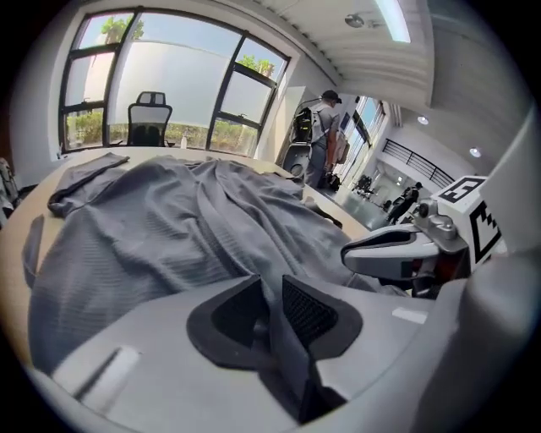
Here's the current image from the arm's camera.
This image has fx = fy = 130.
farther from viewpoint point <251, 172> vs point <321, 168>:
Point <321, 168>
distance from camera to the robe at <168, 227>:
135 millimeters
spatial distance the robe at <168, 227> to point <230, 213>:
89 millimeters
